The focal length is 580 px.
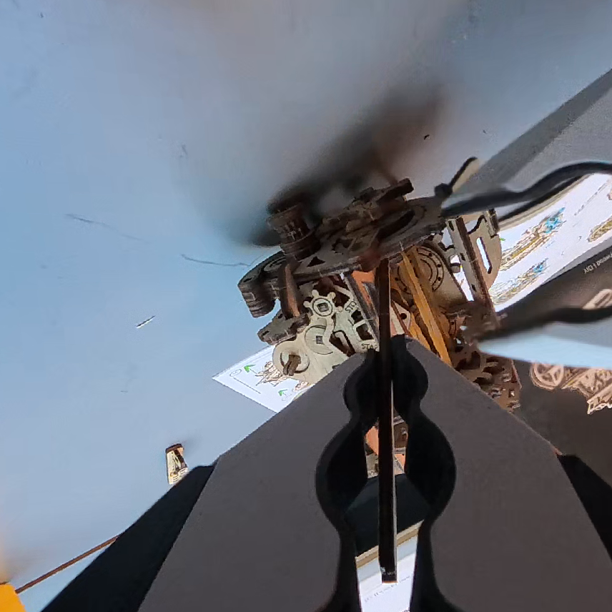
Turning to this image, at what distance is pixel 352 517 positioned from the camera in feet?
2.594

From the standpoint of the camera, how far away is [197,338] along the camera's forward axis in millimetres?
253

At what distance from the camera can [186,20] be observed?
5.19 inches

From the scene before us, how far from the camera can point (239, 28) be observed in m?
0.138

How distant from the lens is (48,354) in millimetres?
214

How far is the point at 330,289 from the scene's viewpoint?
0.186 meters

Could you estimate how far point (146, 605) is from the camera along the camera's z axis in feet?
0.231
